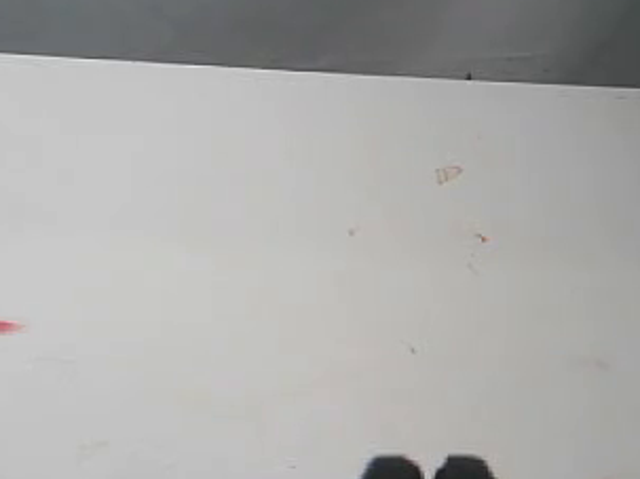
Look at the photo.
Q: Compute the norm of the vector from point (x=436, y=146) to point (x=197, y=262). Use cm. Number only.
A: 17.8
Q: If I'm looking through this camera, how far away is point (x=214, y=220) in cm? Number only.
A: 52.4
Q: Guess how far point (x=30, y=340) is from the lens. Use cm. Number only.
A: 43.8
